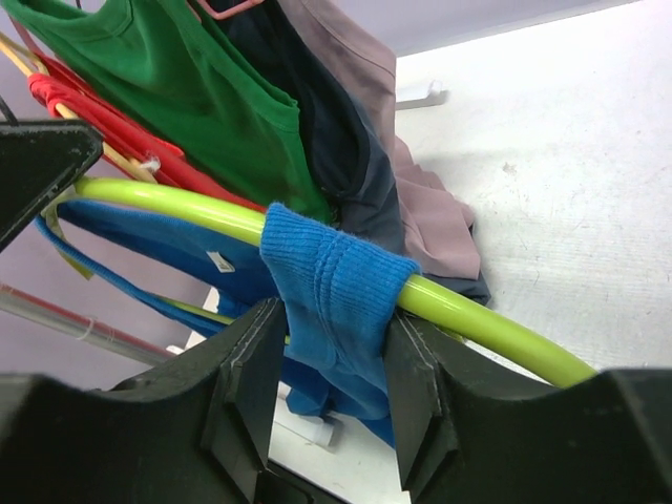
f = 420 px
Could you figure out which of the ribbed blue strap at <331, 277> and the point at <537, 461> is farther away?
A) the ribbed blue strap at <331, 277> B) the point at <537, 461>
A
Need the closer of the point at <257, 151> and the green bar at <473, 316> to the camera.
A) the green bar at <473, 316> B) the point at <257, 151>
A
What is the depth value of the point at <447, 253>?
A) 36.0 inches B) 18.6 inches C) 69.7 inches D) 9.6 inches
B
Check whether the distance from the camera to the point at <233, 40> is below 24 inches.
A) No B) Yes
B
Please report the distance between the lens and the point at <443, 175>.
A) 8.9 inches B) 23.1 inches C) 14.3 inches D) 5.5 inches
B
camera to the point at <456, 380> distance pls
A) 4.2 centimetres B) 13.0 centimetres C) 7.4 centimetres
C
